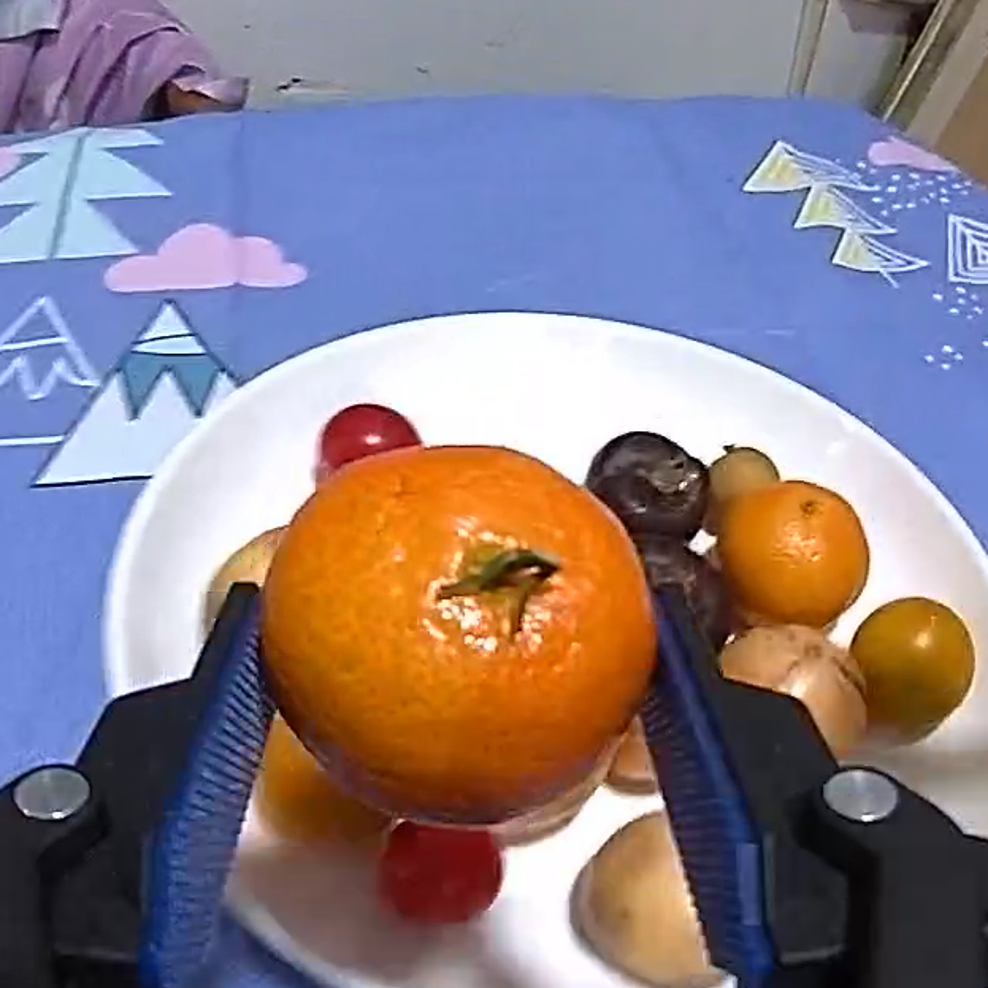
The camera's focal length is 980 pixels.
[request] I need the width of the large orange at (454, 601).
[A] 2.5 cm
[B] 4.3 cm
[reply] [B] 4.3 cm
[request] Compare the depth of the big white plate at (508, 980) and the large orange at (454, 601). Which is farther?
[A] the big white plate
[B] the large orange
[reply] [A] the big white plate
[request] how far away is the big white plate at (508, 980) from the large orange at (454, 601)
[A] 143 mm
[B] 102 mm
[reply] [A] 143 mm
